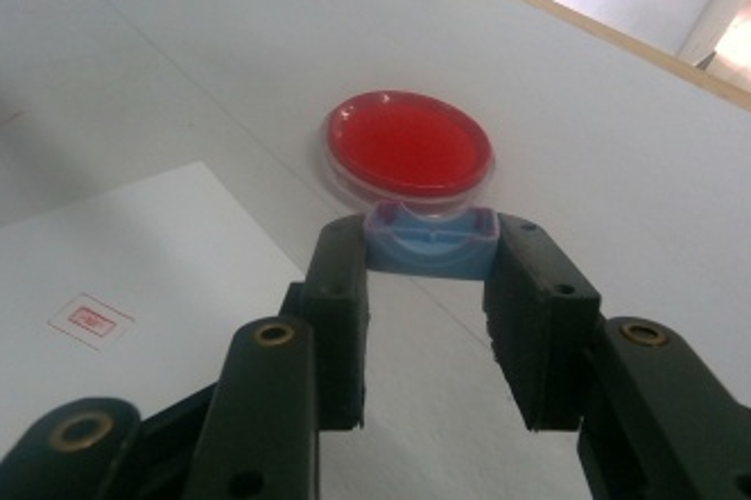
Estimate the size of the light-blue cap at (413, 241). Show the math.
Actual span ~ 2.2 cm
Endpoints: (366, 240), (495, 243)
Span in pixels = sqrt((495 - 366)**2 + (243 - 240)**2) = 129 px
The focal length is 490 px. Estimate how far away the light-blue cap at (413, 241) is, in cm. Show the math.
Distance from the camera = focal length * actual span / span in pixels = 490 * 2.2 / 129 = 8.4 cm
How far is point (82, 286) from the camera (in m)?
0.159
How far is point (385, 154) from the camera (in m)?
0.214
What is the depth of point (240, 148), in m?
0.222
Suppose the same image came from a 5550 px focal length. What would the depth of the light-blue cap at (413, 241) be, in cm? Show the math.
Distance from the camera = focal length * actual span / span in pixels = 5550 * 2.2 / 129 = 94.7 cm
